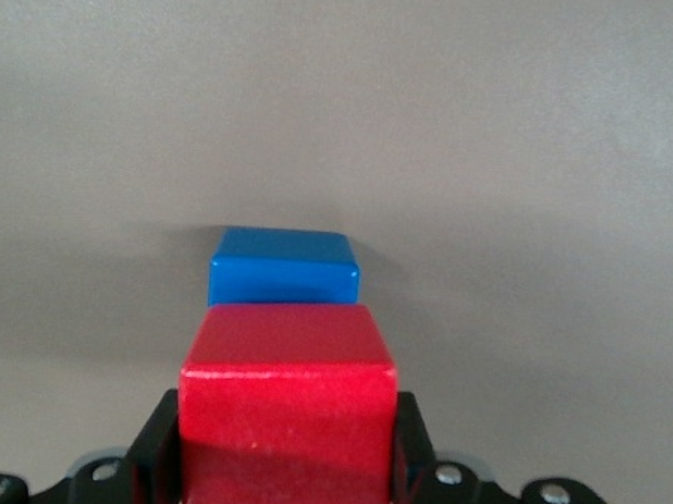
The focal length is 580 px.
Okay, the red block at (286, 426) versus the blue cube at (281, 266): which one's closer to the camera? Format: JSON
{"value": "red block"}
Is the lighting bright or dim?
Fairly dim, with soft shadows
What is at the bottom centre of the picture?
It is a red block held between black gripper fingers.
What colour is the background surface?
Greyish beige
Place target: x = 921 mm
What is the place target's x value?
921 mm
Range to the spot at pixel (29, 177) (cm)? Format: JSON
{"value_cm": 21.8}
